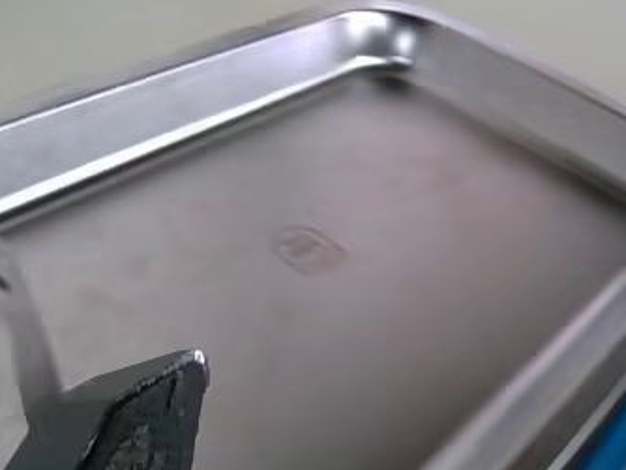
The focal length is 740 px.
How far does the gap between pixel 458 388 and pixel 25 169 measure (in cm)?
16.5

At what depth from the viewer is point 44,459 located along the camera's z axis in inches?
2.72

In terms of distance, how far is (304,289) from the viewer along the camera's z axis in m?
0.250

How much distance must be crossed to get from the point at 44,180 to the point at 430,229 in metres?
0.140

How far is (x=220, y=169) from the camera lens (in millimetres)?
298

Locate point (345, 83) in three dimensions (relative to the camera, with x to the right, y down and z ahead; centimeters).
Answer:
(1.7, -7.2, 36.2)

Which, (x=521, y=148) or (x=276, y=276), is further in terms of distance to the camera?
(x=521, y=148)

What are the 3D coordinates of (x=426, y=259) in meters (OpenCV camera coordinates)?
(0.042, 0.009, 0.266)

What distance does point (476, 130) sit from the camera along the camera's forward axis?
337 mm

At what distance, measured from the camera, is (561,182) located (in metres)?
0.307

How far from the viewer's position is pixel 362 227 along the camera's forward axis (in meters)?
0.278

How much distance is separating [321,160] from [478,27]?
160mm

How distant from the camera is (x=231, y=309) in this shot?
0.240 m

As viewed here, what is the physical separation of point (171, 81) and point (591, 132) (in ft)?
0.575

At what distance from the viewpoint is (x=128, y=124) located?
293 millimetres

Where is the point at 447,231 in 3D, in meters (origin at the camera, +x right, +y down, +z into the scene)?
(0.052, -0.001, 0.279)

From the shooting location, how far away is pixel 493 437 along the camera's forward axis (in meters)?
0.200

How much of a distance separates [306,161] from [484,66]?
0.102 m
